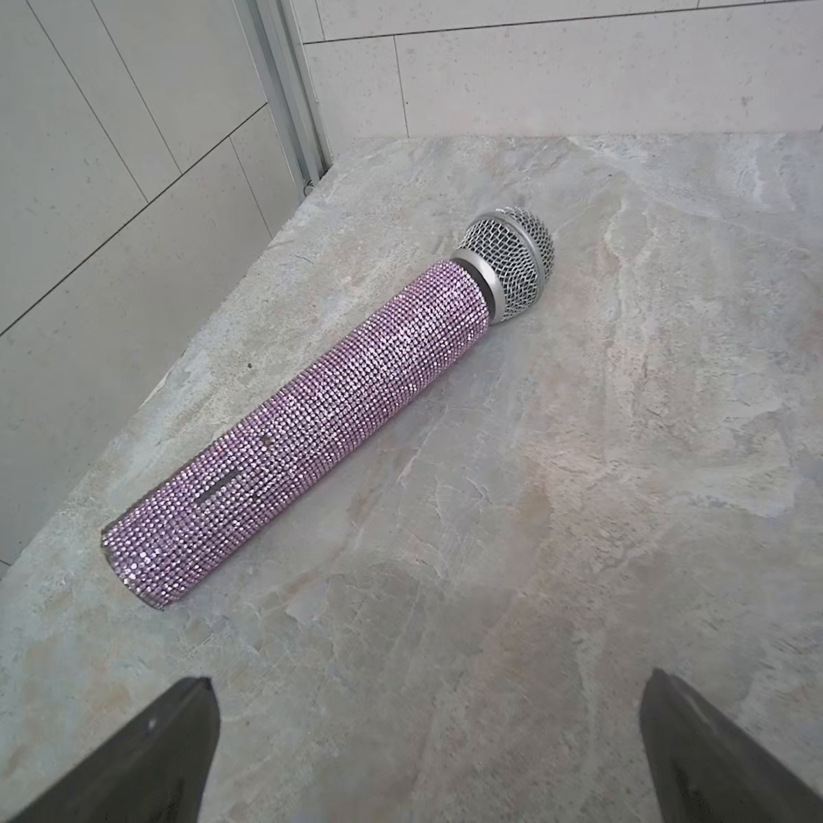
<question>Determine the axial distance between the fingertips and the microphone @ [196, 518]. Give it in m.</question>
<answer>0.076</answer>
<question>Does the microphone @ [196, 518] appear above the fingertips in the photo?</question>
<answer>yes</answer>
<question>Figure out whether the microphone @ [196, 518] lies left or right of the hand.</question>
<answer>left</answer>
